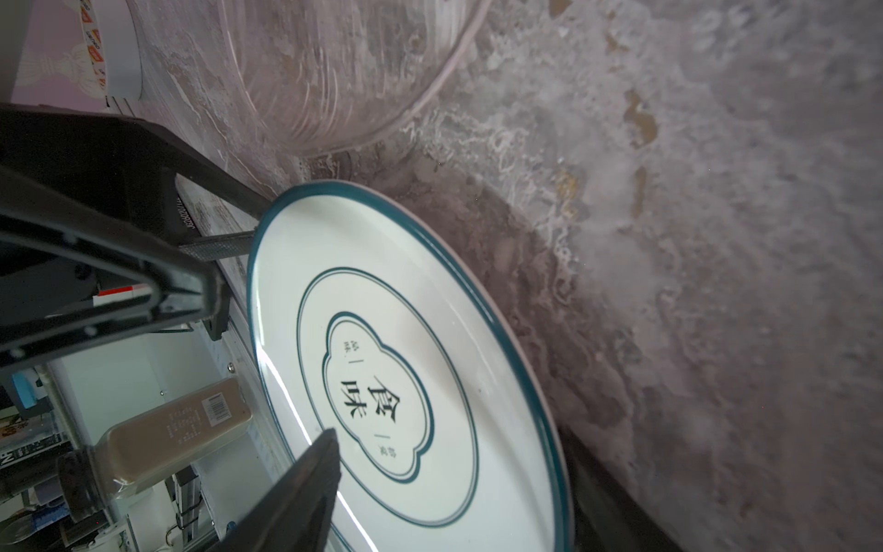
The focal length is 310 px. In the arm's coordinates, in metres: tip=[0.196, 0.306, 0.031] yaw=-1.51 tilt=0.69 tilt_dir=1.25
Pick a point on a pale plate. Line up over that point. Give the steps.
Pale plate: at (387, 351)
Spot straight below the gripper: (464, 426)
Gap right in the image ≈ -0.036 m
Gap up in the image ≈ 0.014 m
Image right, in the arm's axes = (cos(yaw), sin(yaw)) = (cos(-1.51), sin(-1.51)) = (0.061, -0.998)
Image up, in the arm's axes = (-sin(yaw), cos(yaw)) = (0.998, 0.061)
Move = gap right × image right + gap up × image up = -0.036 × (0.061, -0.998) + 0.014 × (0.998, 0.061) = (0.012, 0.037) m
Target = tip + move = (0.196, 0.306) + (0.012, 0.037) = (0.208, 0.343) m
Distance to move = √(0.012² + 0.037²) = 0.039 m
Lined up to begin with (within 0.02 m)? 0.039 ≥ 0.02, so no
